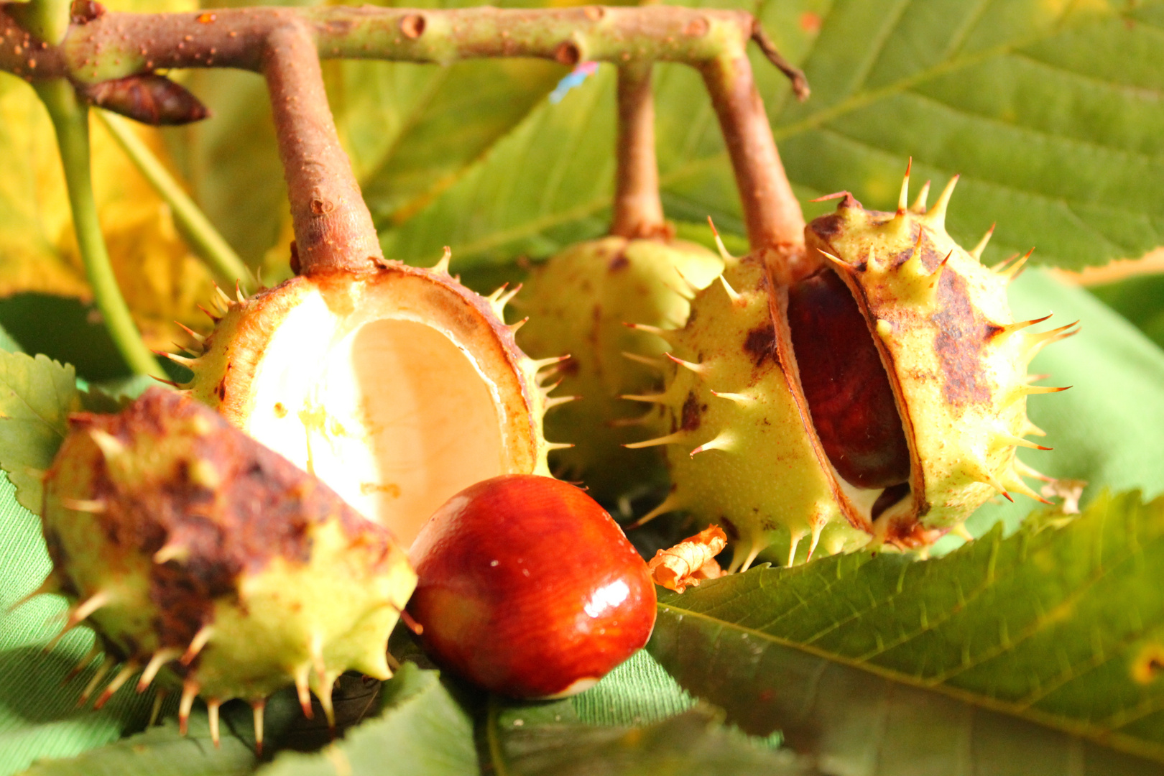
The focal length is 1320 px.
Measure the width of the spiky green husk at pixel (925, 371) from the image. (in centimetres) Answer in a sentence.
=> The spiky green husk at pixel (925, 371) is roughly 6.1 centimetres across.
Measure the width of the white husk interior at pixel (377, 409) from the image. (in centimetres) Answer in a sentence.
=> The white husk interior at pixel (377, 409) is roughly 3.7 centimetres across.
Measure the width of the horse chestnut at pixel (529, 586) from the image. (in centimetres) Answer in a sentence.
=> The horse chestnut at pixel (529, 586) is roughly 2.9 centimetres across.
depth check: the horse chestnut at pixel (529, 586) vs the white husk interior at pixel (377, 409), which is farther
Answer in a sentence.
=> Of the horse chestnut at pixel (529, 586) and the white husk interior at pixel (377, 409), the more remote from the camera is the white husk interior.
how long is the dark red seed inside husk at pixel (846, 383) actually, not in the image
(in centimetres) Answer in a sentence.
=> In real life, the dark red seed inside husk at pixel (846, 383) is about 3.0 centimetres long.
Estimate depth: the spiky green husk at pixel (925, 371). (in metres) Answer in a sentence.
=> The distance between the lens and the spiky green husk at pixel (925, 371) is 0.169 metres.
